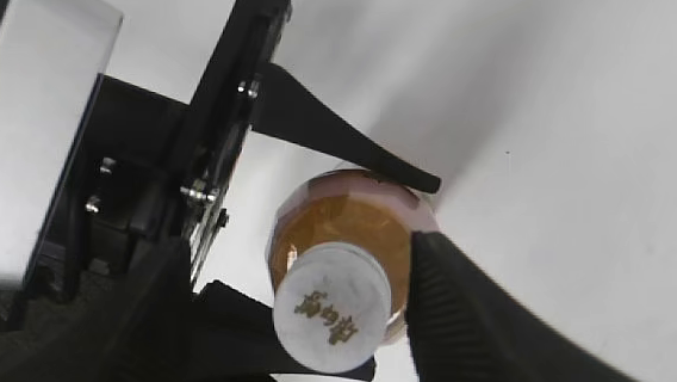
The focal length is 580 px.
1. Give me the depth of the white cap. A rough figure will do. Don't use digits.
Fifteen centimetres
